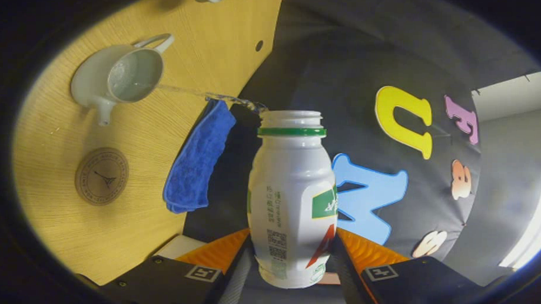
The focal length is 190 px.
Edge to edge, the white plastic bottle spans 5.2 cm.
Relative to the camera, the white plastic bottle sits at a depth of 9.8 cm.
